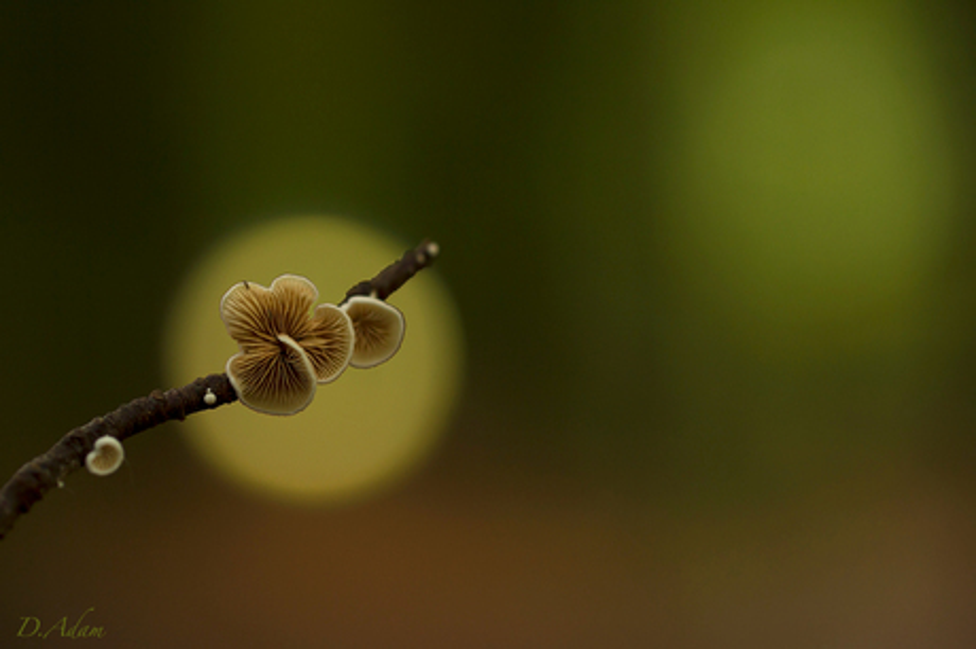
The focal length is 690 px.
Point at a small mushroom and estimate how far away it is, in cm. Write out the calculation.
Pixel: (283, 344)
Endpoints: (276, 278), (291, 412)
Apparent span = √((291 - 276)² + (412 - 278)²) = 135 px
Physical span ≈ 1.6 cm
Distance = focal length · physical span / apparent span = 690 · 1.6 / 135 = 8.2 cm
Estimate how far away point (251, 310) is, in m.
0.08
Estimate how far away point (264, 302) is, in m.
0.08
